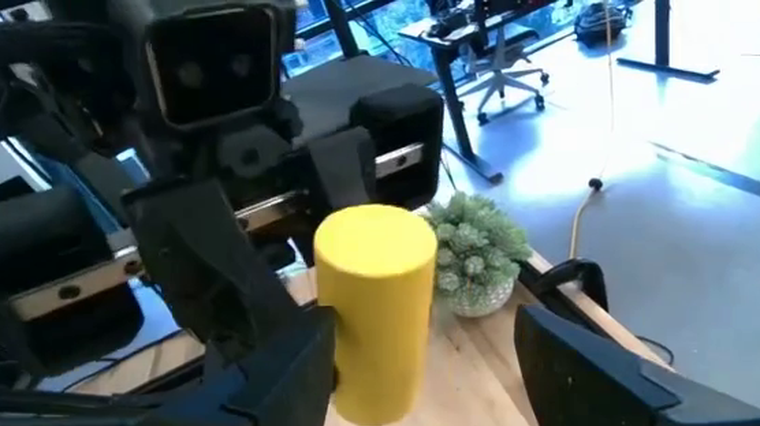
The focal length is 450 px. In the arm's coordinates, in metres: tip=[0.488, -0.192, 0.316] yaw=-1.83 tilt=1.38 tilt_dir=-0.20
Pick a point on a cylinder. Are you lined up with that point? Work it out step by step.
Cylinder: pixel (375, 314)
Going straight down, the gripper lands at: (431, 322)
Error right in the image ~ -0.012 m
Error up in the image ~ 0.000 m
Image right, in the arm's axes = (cos(yaw), sin(yaw)) = (cos(-1.83), sin(-1.83)) = (-0.256, -0.967)
Image up, in the arm's axes = (-sin(yaw), cos(yaw)) = (0.967, -0.256)
Move = error right * image right + error up * image up = -0.012 * (-0.256, -0.967) + 0.000 * (0.967, -0.256) = (0.003, 0.012) m
New position = tip + move = (0.488, -0.192) + (0.003, 0.012) = (0.491, -0.180) m
Distance to move = sqrt(0.003**2 + 0.012**2) = 0.012 m
Lined up (within 0.02 m)? 0.012 < 0.02, so yes
